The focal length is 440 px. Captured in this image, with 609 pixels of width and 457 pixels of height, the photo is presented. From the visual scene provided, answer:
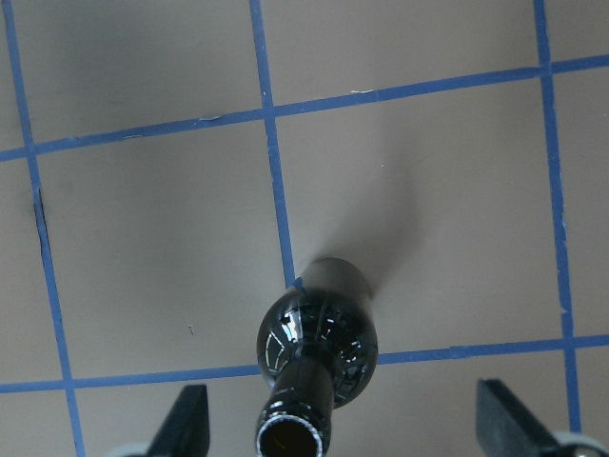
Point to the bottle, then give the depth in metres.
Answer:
(319, 333), 0.235 metres

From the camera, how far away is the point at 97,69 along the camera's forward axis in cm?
41.6

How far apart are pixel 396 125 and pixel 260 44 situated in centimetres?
14.3

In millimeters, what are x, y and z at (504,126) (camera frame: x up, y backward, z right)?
(86, -379, 168)

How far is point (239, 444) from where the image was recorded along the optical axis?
0.43m

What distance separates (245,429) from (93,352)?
0.17 metres

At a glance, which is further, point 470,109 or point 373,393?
point 373,393

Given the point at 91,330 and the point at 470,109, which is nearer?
the point at 470,109

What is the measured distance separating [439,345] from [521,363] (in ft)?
0.24

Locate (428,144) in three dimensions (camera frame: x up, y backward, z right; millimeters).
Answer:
(72, -387, 104)

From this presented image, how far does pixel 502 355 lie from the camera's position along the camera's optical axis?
39.5cm

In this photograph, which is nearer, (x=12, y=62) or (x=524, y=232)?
(x=524, y=232)

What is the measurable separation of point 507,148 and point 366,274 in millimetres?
165

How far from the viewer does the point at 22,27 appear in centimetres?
42.1

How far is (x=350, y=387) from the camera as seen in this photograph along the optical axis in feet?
0.79

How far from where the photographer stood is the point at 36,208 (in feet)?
1.43

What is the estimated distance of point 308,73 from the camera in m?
0.39

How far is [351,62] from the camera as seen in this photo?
38.9 cm
